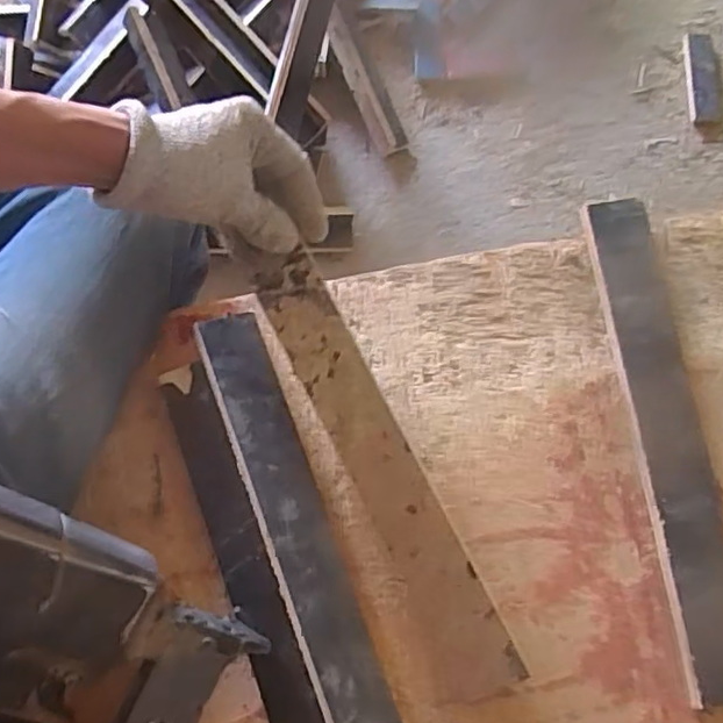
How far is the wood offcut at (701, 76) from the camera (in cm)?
127.8
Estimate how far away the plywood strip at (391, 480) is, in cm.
48.4
